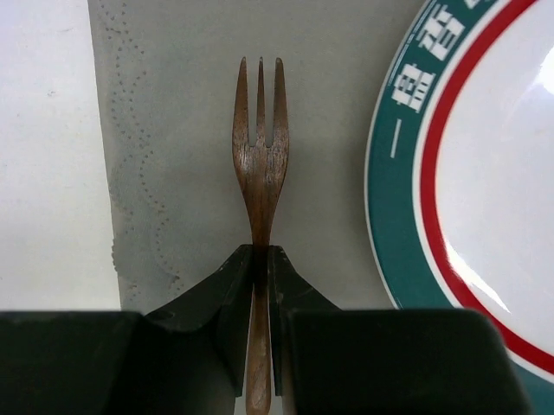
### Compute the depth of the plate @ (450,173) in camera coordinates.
Roughly 0.127 meters from the viewpoint.

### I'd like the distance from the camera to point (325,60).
It's 0.134 meters away.

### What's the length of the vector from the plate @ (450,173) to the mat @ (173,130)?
I get 0.120 meters.

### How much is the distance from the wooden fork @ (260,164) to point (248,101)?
About 0.027 meters, straight-line.

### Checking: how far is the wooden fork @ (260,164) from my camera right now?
The camera is 0.142 meters from the wooden fork @ (260,164).

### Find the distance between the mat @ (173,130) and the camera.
It's 0.156 meters away.

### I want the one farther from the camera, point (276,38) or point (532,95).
Farther: point (276,38)

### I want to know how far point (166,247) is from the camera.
About 0.168 meters from the camera.

